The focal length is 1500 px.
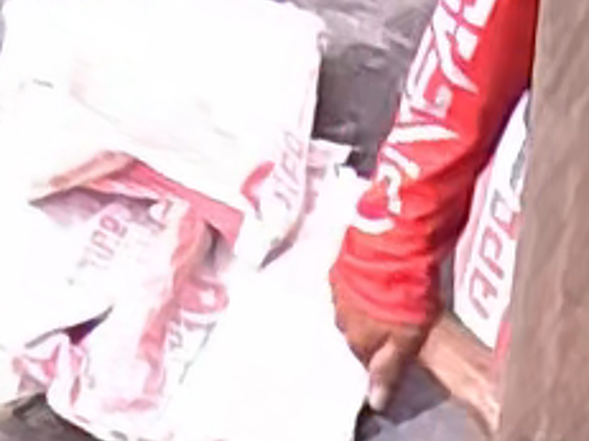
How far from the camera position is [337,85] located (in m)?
2.064

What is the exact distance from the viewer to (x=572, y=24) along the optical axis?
292mm

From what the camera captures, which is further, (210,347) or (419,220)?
(210,347)

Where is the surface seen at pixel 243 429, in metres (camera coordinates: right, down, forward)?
(-0.054, 0.224, 1.625)

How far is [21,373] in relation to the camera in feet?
5.571

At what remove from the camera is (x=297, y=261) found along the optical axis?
186.8cm

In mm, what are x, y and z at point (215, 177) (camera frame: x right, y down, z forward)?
(-92, -51, 1773)

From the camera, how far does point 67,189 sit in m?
1.840

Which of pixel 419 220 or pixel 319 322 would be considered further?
pixel 319 322

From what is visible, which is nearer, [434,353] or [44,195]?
[434,353]

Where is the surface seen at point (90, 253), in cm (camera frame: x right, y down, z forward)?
(-24.5, 4.0, 183.5)

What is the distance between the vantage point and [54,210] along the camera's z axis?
1877 mm

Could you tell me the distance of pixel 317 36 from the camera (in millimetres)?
2130

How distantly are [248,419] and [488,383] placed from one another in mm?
679

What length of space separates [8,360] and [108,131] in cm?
29.1

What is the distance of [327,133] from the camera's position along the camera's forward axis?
202.9 centimetres

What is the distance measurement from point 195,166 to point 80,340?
0.797ft

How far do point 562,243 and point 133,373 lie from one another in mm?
1404

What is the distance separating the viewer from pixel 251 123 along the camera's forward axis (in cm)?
187.5

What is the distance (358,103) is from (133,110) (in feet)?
1.203

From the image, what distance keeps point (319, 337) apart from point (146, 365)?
208mm
